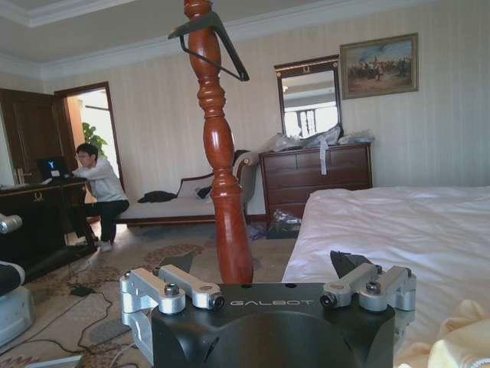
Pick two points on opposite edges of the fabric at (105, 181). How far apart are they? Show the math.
True span ~ 33.4 cm
Edge pixels: (89, 191), (116, 176)
Apparent span = sqrt((116 - 89)**2 + (191 - 176)**2) = 31 px
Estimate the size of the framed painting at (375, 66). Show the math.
True span ~ 80.3 cm
Edge pixels: (342, 70), (417, 62)
Apparent span = sqrt((417 - 342)**2 + (70 - 62)**2) = 75 px
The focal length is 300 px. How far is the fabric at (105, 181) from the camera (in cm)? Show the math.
Distance from the camera = focal length * true span / apparent span = 300 * 33.4 / 31 = 323.2 cm
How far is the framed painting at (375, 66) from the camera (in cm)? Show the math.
Distance from the camera = focal length * true span / apparent span = 300 * 80.3 / 75 = 321.2 cm
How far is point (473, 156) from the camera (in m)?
3.314
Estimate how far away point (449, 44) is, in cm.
322.4
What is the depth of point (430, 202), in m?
1.312
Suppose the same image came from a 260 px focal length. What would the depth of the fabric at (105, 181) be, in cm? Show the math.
Distance from the camera = focal length * true span / apparent span = 260 * 33.4 / 31 = 280.1 cm
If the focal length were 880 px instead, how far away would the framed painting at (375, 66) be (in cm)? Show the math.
Distance from the camera = focal length * true span / apparent span = 880 * 80.3 / 75 = 942.2 cm
